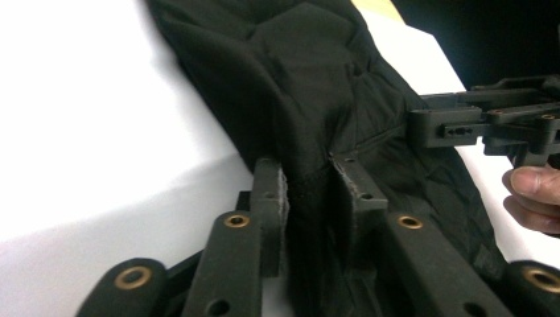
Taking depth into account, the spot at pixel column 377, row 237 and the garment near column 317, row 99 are 74 mm apart.
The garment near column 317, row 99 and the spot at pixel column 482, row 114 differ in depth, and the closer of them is the garment near column 317, row 99.
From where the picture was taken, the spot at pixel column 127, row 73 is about 110 mm away.
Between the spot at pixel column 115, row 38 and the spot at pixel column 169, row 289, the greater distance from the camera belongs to the spot at pixel column 115, row 38.
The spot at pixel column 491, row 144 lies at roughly 186 mm from the camera.
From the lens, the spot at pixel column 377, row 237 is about 72 mm away.
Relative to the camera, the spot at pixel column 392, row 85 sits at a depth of 187 mm.
